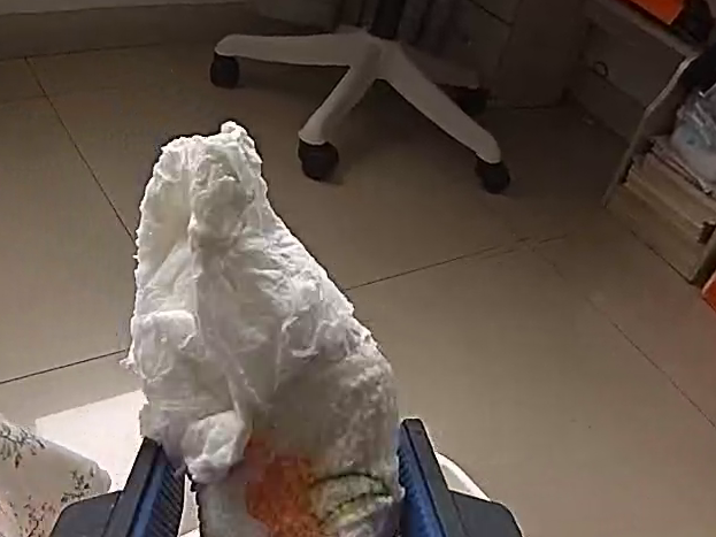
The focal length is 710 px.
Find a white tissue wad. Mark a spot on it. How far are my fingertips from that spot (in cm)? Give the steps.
Where the fingertips would meet: pixel (284, 455), depth ≈ 13.1 cm
White tissue wad: pixel (271, 393), depth ≈ 10.2 cm
Forward = object depth − fingertip depth = 10.2 − 13.1 = -2.9 cm
Right of the fingertips ≈ -0.2 cm
Down from the fingertips ≈ -1.7 cm
Total distance = √(forward² + right² + down²) = √((-2.9)² + (-0.2)² + (-1.7)²) = 3.4 cm
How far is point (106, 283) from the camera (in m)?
0.83
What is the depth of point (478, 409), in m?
0.80
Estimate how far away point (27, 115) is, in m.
1.09
